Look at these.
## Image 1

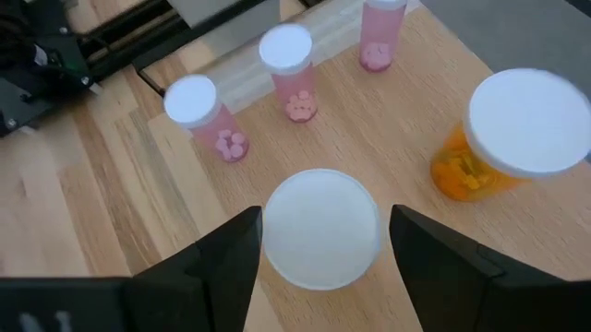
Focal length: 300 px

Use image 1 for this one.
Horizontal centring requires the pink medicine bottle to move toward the right.
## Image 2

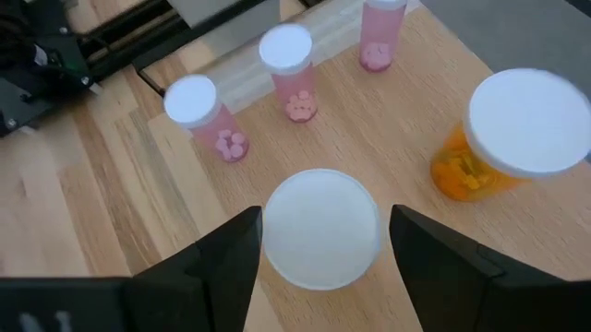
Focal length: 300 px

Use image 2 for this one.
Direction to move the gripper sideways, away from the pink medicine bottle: right.
